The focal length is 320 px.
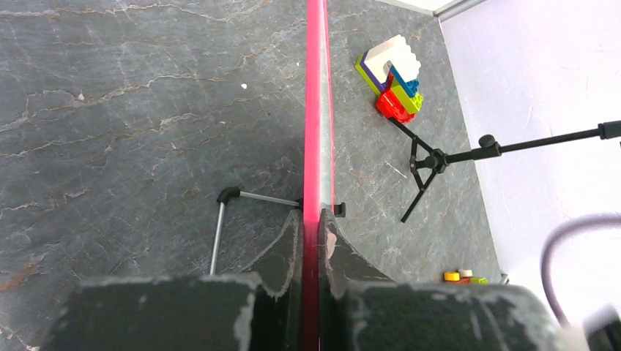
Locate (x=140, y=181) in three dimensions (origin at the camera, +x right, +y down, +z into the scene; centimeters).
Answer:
(-15.2, 0.5, 27.4)

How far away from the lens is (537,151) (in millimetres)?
750

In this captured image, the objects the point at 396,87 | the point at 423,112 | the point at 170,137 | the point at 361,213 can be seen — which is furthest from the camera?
the point at 423,112

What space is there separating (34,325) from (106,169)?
0.389ft

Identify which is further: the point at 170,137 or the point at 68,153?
the point at 170,137

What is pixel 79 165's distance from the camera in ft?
0.81

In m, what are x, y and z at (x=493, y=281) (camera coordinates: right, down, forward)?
(0.457, 0.269, 0.805)

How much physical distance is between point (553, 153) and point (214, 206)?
0.78 metres

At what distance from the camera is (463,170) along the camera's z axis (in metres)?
0.76

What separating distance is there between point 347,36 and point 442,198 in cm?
38.1

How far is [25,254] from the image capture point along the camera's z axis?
0.22 metres

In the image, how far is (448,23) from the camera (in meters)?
0.81

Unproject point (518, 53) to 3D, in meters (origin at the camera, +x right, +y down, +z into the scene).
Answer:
(0.474, -0.287, 0.731)

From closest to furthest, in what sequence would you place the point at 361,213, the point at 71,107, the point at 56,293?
the point at 56,293 → the point at 71,107 → the point at 361,213

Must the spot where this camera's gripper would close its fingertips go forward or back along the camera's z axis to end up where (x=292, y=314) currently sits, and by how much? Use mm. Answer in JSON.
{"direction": "back", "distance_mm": 104}

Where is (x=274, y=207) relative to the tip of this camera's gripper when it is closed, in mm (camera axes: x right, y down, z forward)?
(-45, 17, 219)

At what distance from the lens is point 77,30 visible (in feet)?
0.84

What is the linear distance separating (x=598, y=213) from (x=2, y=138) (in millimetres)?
981

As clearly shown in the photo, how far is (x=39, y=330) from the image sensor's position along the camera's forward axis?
0.715ft

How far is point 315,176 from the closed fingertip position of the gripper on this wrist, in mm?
26

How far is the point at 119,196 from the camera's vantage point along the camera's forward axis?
26.2 cm

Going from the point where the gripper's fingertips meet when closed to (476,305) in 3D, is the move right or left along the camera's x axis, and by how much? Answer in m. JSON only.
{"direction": "right", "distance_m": 0.018}

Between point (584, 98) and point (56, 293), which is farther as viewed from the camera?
point (584, 98)

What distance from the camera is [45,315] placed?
0.22 metres

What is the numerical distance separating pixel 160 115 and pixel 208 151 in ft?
0.18

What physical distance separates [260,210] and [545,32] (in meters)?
0.75

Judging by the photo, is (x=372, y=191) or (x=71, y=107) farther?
(x=372, y=191)
